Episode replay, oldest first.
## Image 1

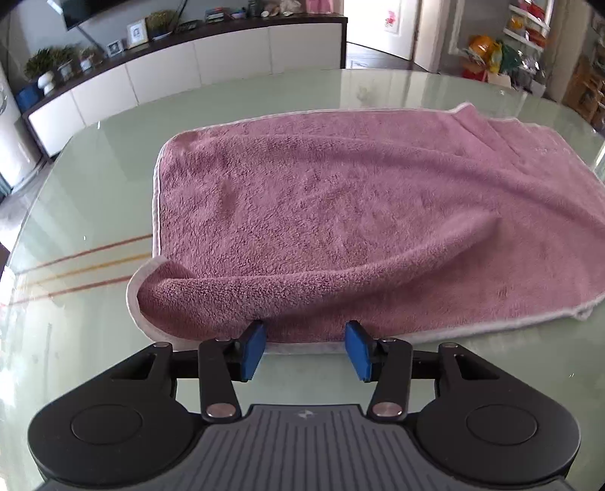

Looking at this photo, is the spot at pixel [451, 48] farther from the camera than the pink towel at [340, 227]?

Yes.

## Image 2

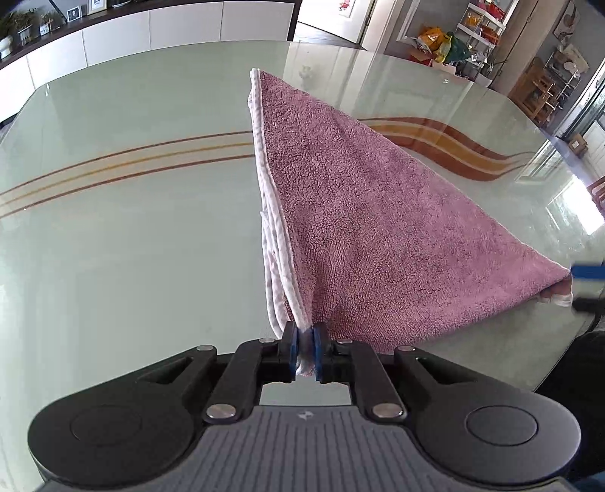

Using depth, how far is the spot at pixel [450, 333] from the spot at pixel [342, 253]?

About 10.6 cm.

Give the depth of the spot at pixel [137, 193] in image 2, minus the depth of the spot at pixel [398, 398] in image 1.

15.0 cm.

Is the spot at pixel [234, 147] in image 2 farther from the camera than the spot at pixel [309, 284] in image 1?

Yes.

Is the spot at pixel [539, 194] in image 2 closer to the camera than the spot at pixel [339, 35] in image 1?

Yes.

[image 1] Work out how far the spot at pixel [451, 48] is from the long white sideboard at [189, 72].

About 194.9 cm.

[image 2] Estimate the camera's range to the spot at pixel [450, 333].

About 18.9 cm.

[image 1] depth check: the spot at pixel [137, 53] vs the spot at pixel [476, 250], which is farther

The spot at pixel [137, 53].

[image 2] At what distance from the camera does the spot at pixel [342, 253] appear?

About 18.2 cm.

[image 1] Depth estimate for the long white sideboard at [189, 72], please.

About 118.3 cm.

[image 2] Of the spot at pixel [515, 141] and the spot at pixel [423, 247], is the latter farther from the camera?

No.

